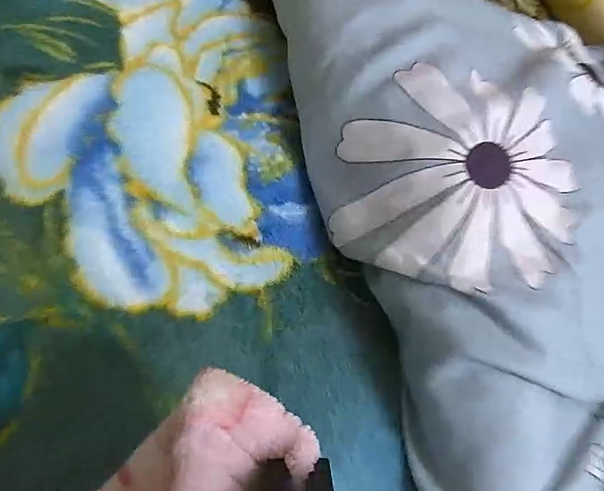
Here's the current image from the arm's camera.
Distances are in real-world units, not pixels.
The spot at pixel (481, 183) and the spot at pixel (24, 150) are 21.4 centimeters apart.
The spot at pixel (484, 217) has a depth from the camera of 20.9 centimeters.
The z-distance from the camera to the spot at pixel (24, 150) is 17.9 centimeters.
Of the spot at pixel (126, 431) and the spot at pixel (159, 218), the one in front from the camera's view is the spot at pixel (126, 431).
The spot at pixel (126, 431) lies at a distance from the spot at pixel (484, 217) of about 18.6 centimeters.
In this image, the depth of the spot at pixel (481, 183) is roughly 21.3 centimeters.
